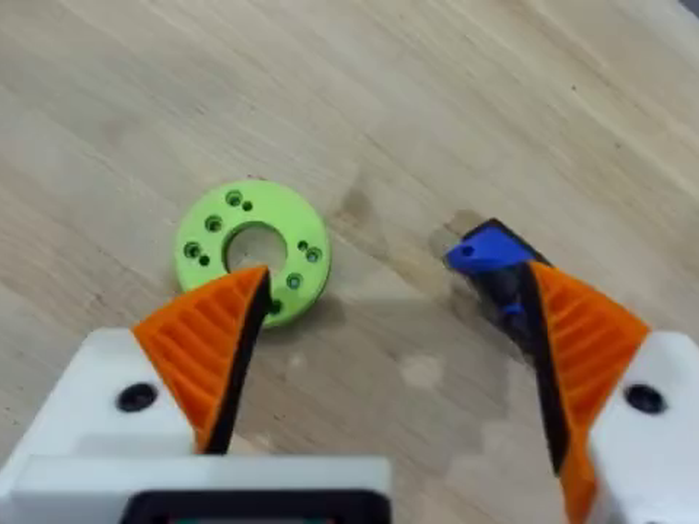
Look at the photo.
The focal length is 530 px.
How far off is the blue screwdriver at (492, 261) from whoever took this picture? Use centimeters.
31.8 centimeters

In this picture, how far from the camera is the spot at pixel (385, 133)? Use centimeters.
35.7 centimeters

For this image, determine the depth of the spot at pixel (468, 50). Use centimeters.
37.4 centimeters

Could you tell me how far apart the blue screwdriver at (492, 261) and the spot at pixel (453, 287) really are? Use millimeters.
41 millimeters

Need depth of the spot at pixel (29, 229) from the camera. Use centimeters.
31.8 centimeters

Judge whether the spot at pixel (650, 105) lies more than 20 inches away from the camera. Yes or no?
no

